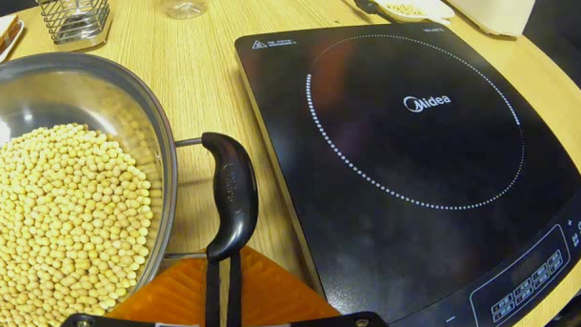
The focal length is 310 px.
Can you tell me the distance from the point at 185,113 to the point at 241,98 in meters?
0.056

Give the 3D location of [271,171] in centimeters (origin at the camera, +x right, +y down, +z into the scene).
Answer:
(-1.4, 0.7, 23.8)

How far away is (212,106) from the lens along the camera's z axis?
27.1 cm

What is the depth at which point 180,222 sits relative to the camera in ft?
0.676

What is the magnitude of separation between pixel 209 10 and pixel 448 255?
436 mm

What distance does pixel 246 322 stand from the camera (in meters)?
0.089

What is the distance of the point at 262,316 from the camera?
9.3cm

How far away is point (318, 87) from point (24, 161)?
261 mm

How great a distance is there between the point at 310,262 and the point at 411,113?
13.9cm

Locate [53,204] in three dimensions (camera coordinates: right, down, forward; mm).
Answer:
(-173, 46, 178)

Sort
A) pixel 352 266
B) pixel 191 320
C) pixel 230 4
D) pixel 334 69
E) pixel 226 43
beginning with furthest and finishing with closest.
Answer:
pixel 230 4
pixel 226 43
pixel 334 69
pixel 352 266
pixel 191 320

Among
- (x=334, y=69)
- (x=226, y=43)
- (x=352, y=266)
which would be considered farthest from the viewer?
(x=226, y=43)

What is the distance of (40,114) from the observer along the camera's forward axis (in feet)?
0.679

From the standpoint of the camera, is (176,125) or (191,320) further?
(176,125)

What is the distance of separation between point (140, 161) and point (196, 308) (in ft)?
0.498

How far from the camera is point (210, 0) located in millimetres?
397

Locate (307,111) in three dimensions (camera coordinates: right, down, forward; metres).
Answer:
(0.012, -0.040, 0.207)

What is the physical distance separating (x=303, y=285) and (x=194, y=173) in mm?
149

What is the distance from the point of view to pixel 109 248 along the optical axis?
0.565 ft

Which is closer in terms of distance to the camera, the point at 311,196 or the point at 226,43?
the point at 311,196

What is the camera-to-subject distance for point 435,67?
25.1 cm

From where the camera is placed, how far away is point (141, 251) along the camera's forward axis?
176 millimetres

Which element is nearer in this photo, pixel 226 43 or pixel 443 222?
pixel 443 222
